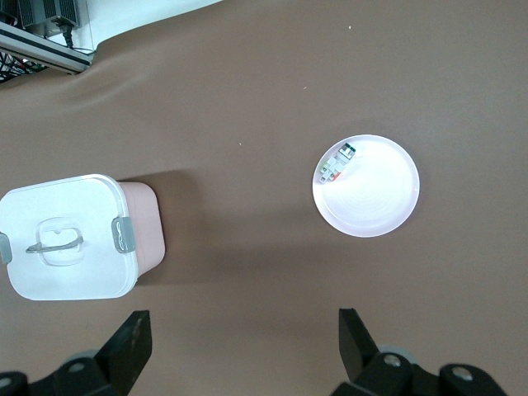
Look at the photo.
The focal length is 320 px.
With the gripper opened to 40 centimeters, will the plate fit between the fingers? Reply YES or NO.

YES

